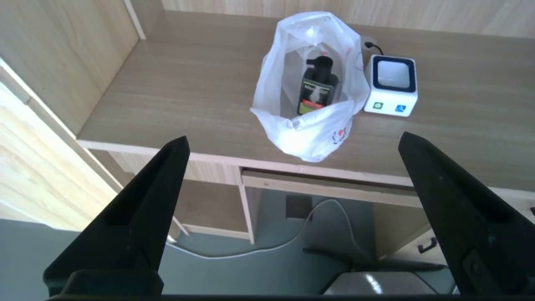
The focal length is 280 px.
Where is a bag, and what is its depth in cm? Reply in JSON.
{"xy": [313, 33], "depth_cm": 63.4}
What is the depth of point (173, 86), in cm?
62.4
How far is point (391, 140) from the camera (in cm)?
54.8
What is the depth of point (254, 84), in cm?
63.0
